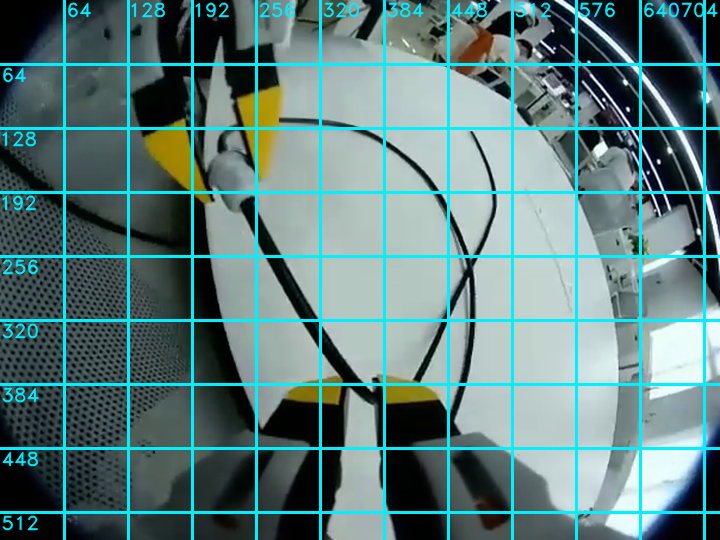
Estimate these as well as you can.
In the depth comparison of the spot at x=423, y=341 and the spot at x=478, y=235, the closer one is the spot at x=423, y=341.
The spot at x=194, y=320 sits sixteen centimetres from the camera.
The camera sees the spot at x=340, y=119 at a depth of twenty-eight centimetres.
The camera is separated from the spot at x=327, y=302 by twenty centimetres.
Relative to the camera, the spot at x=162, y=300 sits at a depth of fifteen centimetres.
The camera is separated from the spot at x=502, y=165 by forty-two centimetres.
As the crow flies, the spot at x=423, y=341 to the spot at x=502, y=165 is forty-one centimetres.
